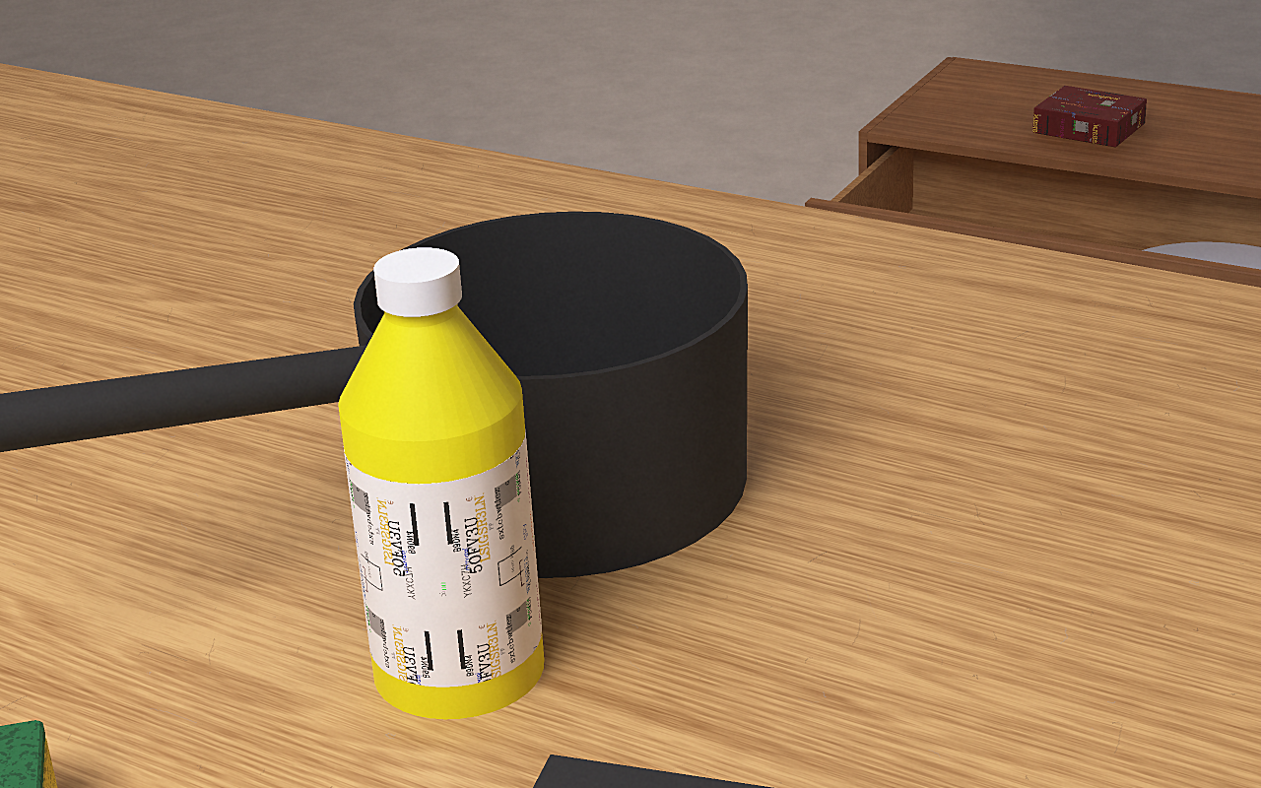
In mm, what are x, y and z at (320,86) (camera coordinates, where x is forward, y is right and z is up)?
(3946, -599, 595)

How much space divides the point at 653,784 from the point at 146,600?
0.31m

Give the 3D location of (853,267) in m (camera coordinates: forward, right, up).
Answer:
(1.112, 0.122, 0.069)

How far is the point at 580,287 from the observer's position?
0.97 metres

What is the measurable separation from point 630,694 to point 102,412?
0.742 ft

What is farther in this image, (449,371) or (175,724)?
(175,724)

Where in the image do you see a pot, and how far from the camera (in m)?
(543, 312), 0.975 m

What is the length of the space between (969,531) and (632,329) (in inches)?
7.77

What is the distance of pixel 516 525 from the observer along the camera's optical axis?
74.9 centimetres

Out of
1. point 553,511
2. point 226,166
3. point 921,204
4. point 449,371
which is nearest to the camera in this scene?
point 449,371

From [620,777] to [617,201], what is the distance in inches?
24.58

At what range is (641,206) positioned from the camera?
120.3 cm

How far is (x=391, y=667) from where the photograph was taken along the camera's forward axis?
76.9cm

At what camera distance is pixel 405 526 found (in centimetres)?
73.1

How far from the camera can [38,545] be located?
2.939 ft

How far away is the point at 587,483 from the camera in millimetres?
831

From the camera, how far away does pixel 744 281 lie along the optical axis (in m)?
0.88

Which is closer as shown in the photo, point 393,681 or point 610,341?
point 393,681
